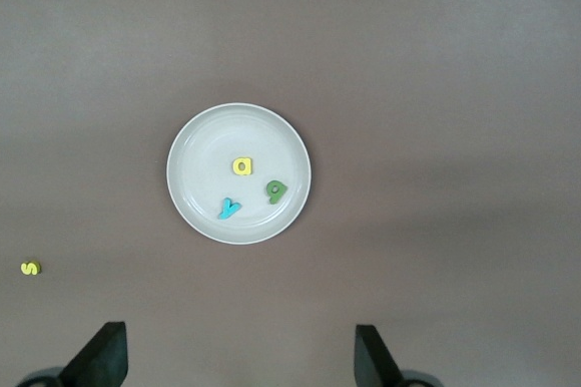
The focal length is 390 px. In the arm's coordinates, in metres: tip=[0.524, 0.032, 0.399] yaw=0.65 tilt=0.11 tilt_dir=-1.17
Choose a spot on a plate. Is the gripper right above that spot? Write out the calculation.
Plate: pixel (239, 172)
Where the gripper would land: (267, 170)
Offset right in the image ≈ -0.038 m
Offset up in the image ≈ -0.002 m
Image right, in the arm's axes = (cos(yaw), sin(yaw)) = (cos(0.65), sin(0.65)) = (0.796, 0.605)
Image up, in the arm's axes = (-sin(yaw), cos(yaw)) = (-0.605, 0.796)
Move = offset right × image right + offset up × image up = -0.038 × (0.796, 0.605) + (-0.002) × (-0.605, 0.796) = (-0.029, -0.025) m
Goal = tip + move = (0.524, 0.032) + (-0.029, -0.025) = (0.495, 0.007) m
Length of the move = √((-0.029)² + (-0.025)²) = 0.038 m
Lined up (within 0.02 m)? 0.038 ≥ 0.02, so no
